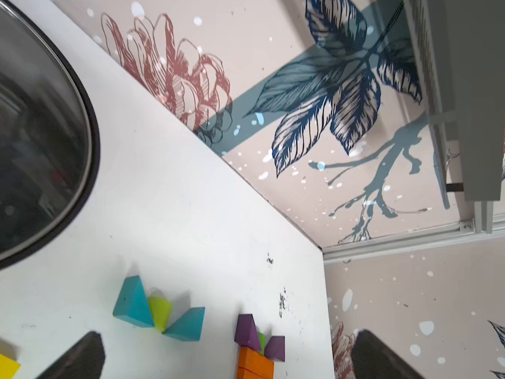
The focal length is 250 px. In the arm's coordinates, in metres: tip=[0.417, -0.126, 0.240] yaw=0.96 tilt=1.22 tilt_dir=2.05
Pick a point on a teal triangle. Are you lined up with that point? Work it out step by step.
Teal triangle: at (131, 310)
Where the gripper would land, going straight down: (20, 347)
Offset right in the image ≈ 0.079 m
Offset up in the image ≈ 0.032 m
Image right, in the arm's axes = (cos(yaw), sin(yaw)) = (cos(0.96), sin(0.96)) = (0.574, 0.819)
Image up, in the arm's axes = (-sin(yaw), cos(yaw)) = (-0.819, 0.574)
Move = offset right * image right + offset up * image up = 0.079 * (0.574, 0.819) + 0.032 * (-0.819, 0.574) = (0.019, 0.083) m
Target = tip + move = (0.417, -0.126) + (0.019, 0.083) = (0.436, -0.043) m
Length of the move = sqrt(0.019^2 + 0.083^2) = 0.085 m
Lined up (within 0.02 m)? 0.085 >= 0.02, so no
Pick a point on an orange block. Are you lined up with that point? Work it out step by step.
Orange block: at (252, 361)
Where the gripper would land, going straight down: (20, 347)
Offset right in the image ≈ 0.328 m
Offset up in the image ≈ -0.015 m
Image right, in the arm's axes = (cos(yaw), sin(yaw)) = (cos(0.96), sin(0.96)) = (0.574, 0.819)
Image up, in the arm's axes = (-sin(yaw), cos(yaw)) = (-0.819, 0.574)
Move = offset right * image right + offset up * image up = 0.328 * (0.574, 0.819) + (-0.015) * (-0.819, 0.574) = (0.201, 0.260) m
Target = tip + move = (0.417, -0.126) + (0.201, 0.260) = (0.618, 0.134) m
Length of the move = sqrt(0.201^2 + 0.260^2) = 0.329 m
Lined up (within 0.02 m)? 0.329 >= 0.02, so no
